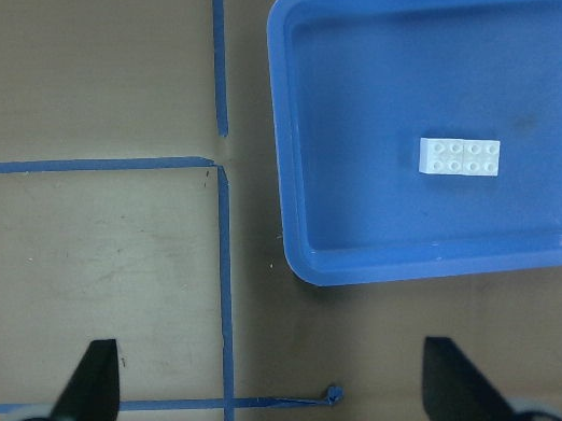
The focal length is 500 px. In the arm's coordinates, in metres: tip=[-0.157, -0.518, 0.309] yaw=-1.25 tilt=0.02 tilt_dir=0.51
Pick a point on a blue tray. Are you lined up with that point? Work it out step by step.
Blue tray: at (385, 62)
Where the gripper would land: (249, 196)
Offset right in the image ≈ 0.128 m
Offset up in the image ≈ 0.124 m
Image right, in the arm's axes = (cos(yaw), sin(yaw)) = (cos(-1.25), sin(-1.25)) = (0.315, -0.949)
Image up, in the arm's axes = (-sin(yaw), cos(yaw)) = (0.949, 0.315)
Move = offset right × image right + offset up × image up = 0.128 × (0.315, -0.949) + 0.124 × (0.949, 0.315) = (0.158, -0.082) m
New position = tip + move = (-0.157, -0.518) + (0.158, -0.082) = (0.001, -0.600) m
Distance to move = √(0.158² + (-0.082)²) = 0.178 m
Lined up (within 0.02 m)? 0.178 ≥ 0.02, so no
